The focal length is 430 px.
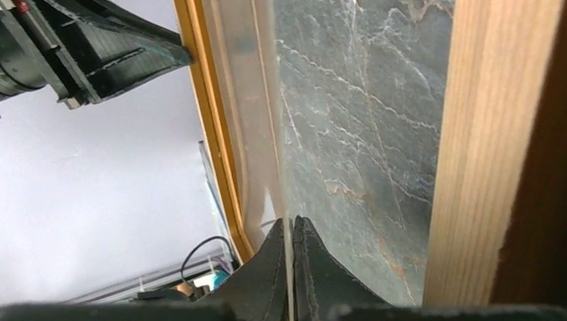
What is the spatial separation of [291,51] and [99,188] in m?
0.638

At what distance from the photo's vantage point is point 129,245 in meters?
0.813

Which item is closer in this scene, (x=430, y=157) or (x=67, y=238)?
(x=430, y=157)

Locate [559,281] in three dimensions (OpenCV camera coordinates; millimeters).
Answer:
(46, 20, 69)

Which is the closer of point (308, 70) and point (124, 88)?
point (308, 70)

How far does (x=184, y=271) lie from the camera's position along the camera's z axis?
0.865 metres

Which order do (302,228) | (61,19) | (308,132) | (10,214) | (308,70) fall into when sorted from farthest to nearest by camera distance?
(10,214) → (61,19) → (308,132) → (308,70) → (302,228)

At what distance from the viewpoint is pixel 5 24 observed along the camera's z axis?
0.313 m

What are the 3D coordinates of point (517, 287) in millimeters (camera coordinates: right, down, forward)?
(38, 20, 66)

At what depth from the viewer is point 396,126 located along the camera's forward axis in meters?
0.114

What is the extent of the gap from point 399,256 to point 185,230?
0.755 meters

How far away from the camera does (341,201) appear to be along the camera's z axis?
0.550ft

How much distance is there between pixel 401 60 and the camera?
0.337ft

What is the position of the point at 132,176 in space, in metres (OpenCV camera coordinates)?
(-0.254, 0.027, 0.735)

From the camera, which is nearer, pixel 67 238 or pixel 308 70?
pixel 308 70

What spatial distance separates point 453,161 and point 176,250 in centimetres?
85.4

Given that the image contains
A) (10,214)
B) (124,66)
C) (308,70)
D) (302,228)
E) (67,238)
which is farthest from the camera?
(67,238)

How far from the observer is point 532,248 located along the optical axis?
2.46 inches

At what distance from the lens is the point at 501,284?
0.065m

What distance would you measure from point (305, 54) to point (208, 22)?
7.21 inches

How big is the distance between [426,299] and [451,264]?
0.050 feet

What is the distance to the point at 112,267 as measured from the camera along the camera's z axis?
0.824 metres

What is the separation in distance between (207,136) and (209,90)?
0.044 meters
